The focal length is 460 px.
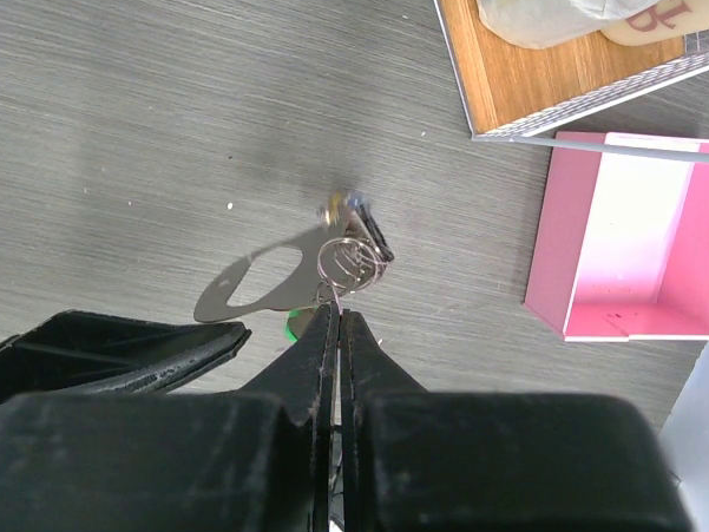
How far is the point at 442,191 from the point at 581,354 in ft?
0.765

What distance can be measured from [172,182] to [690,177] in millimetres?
465

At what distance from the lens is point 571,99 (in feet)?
1.255

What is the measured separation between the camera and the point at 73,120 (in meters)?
0.348

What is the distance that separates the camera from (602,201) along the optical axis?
42.7 centimetres

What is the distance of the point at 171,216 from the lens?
0.380m

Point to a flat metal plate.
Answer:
[263,283]

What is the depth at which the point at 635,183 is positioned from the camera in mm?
427

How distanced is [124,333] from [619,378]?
1.638 ft

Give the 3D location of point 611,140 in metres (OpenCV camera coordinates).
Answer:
(0.190, -0.092, 0.341)

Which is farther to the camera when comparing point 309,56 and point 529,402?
point 309,56

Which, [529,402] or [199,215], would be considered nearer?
[529,402]

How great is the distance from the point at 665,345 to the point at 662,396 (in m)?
0.065

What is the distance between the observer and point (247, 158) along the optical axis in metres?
0.375

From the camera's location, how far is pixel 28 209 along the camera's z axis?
362mm

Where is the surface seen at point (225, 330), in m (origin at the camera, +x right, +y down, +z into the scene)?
(-0.047, 0.024, 0.168)

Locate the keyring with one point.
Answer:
(352,263)

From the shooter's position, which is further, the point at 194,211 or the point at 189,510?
the point at 194,211

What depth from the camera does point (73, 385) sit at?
0.513ft
